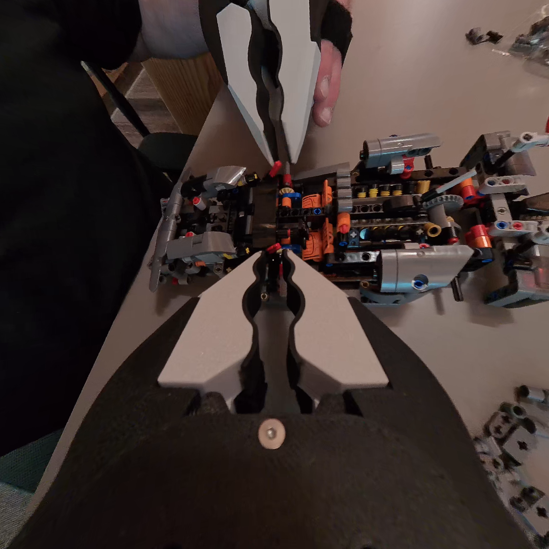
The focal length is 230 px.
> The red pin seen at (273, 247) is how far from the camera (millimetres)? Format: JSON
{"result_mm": 152}
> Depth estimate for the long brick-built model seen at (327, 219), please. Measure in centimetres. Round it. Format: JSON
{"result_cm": 16}
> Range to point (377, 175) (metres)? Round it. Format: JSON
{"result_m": 0.17}
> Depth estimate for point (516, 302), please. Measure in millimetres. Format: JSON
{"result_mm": 143}
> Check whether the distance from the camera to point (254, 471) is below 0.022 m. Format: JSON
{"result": false}
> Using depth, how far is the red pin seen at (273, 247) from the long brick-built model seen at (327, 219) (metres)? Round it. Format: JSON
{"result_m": 0.04}
